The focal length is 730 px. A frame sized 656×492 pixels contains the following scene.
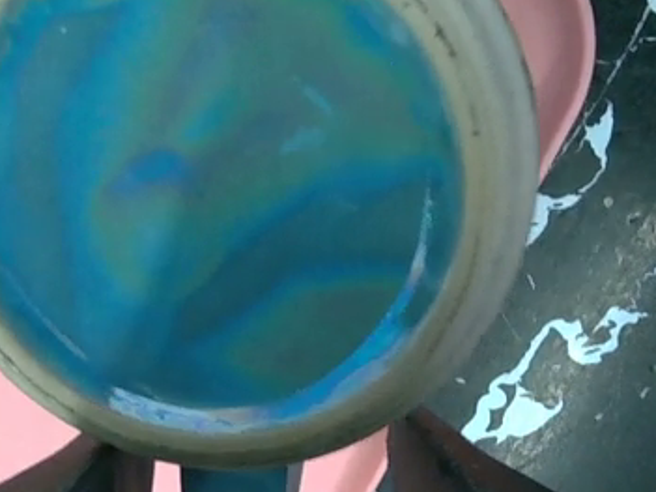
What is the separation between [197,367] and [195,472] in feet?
0.123

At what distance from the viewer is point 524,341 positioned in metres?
0.218

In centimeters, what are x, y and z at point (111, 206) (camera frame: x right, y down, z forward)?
(-2.7, -0.5, 8.9)

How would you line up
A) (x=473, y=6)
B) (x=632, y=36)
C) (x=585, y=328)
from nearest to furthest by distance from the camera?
(x=473, y=6)
(x=632, y=36)
(x=585, y=328)

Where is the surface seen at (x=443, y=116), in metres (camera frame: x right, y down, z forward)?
(0.013, -0.014, 0.084)

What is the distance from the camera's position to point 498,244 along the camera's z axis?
0.088m

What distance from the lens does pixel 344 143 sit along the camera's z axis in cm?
8.6

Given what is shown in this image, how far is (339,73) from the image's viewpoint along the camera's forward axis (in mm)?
84

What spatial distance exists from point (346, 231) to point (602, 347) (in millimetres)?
155

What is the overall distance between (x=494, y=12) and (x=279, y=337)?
0.045m

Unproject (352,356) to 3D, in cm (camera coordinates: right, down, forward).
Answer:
(0.3, 1.4, 9.2)

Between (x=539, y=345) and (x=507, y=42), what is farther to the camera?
(x=539, y=345)

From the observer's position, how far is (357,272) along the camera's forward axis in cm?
8.9

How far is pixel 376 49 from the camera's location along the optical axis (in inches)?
3.28

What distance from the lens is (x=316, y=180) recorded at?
0.087 m

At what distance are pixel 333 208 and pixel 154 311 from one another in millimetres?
26

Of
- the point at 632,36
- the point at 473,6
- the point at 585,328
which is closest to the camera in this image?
the point at 473,6

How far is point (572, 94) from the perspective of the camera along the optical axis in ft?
0.609

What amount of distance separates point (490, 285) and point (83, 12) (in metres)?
0.058

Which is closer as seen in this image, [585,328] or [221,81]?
[221,81]

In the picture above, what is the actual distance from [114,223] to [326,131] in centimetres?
2.8

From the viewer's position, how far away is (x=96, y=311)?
93 millimetres
